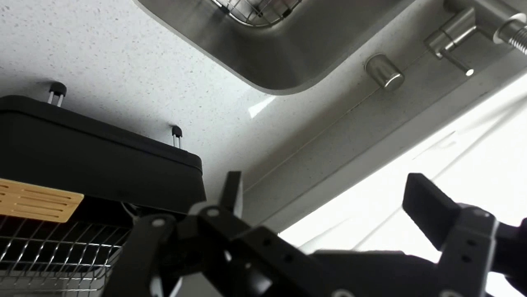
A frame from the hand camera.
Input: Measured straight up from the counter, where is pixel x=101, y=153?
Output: 11.8 cm.
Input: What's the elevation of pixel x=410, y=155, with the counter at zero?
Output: 16.2 cm.
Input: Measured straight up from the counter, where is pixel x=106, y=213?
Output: 17.6 cm.
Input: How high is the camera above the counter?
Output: 42.8 cm.
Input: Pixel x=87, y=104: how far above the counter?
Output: 0.0 cm.
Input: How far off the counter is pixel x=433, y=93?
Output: 9.0 cm.
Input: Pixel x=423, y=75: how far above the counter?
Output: 4.4 cm.
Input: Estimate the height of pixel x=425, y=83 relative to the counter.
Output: 6.1 cm.
